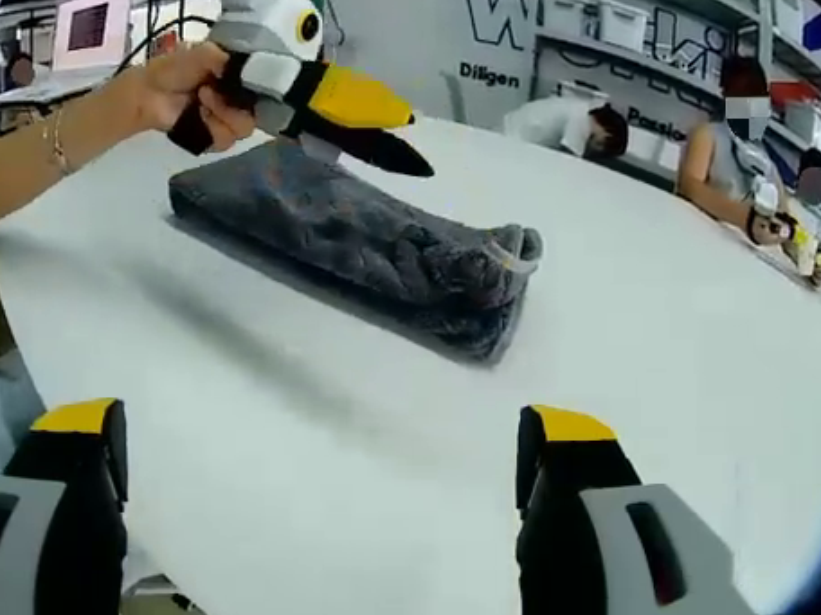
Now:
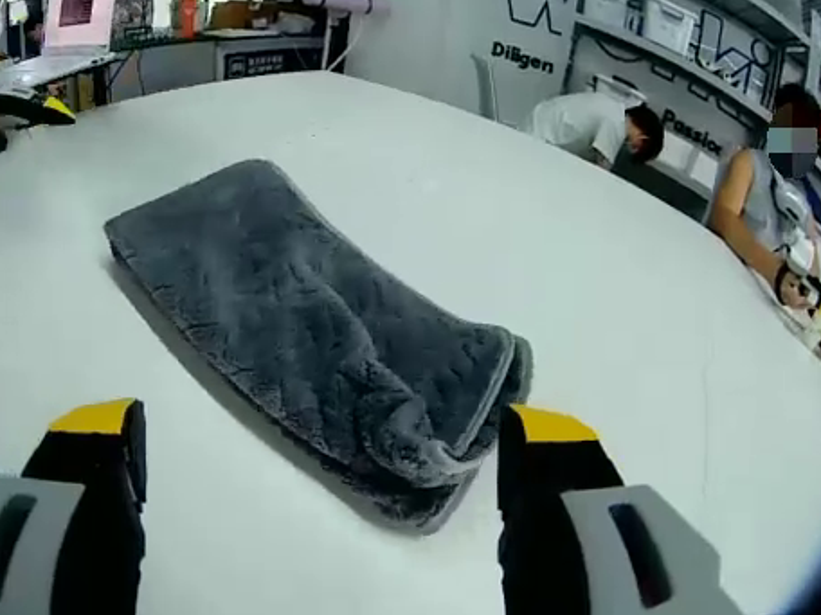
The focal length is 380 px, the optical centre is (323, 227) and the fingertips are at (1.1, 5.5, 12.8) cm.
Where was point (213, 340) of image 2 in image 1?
[288, 241]
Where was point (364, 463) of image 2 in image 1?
[439, 292]
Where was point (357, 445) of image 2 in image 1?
[429, 281]
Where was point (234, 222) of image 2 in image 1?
[283, 175]
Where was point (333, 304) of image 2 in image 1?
[384, 211]
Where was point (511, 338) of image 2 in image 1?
[521, 228]
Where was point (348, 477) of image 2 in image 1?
[421, 318]
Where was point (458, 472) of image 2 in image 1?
[512, 291]
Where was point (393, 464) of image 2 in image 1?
[461, 289]
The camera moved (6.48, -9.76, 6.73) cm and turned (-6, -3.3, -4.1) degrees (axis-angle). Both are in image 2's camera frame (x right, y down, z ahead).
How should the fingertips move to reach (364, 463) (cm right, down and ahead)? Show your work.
Same point in image 1: (439, 292)
Lens distortion: too large to triangulate
Depth ≈ 17.0 cm
Right of the camera ≈ 2.1 cm
Down from the camera ≈ 12.3 cm
From the fingertips = (right, down, depth) − fingertips = (2.1, 12.3, 17.0) − (1.1, 5.5, 12.8) = (1.0, 6.8, 4.2) cm
Between the fingers? no
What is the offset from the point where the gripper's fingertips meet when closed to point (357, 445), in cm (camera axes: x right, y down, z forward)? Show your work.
Same point in image 1: (429, 281)
Lens distortion: too large to triangulate
Depth ≈ 17.6 cm
Right of the camera ≈ 1.8 cm
Down from the camera ≈ 11.5 cm
From the fingertips = (right, down, depth) − fingertips = (1.8, 11.5, 17.6) − (1.1, 5.5, 12.8) = (0.7, 6.0, 4.8) cm
Between the fingers? no
